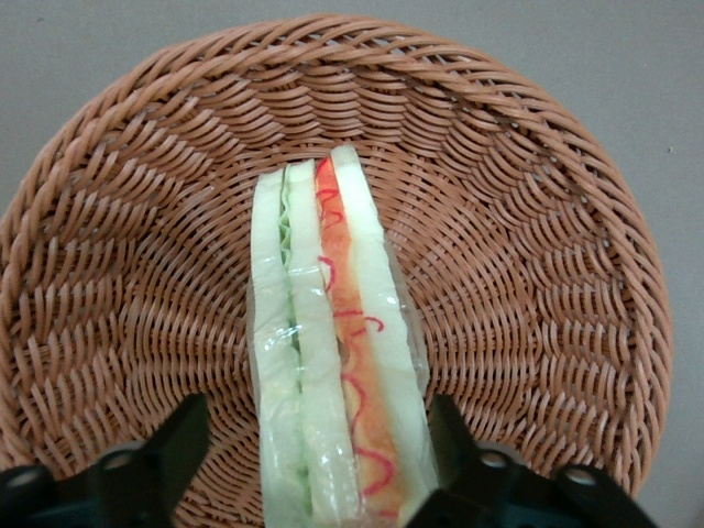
- Up-down offset from the TCP line to the sandwich near (330, 352), per the wrist camera? Say it as you would aloud.
- Up: three centimetres
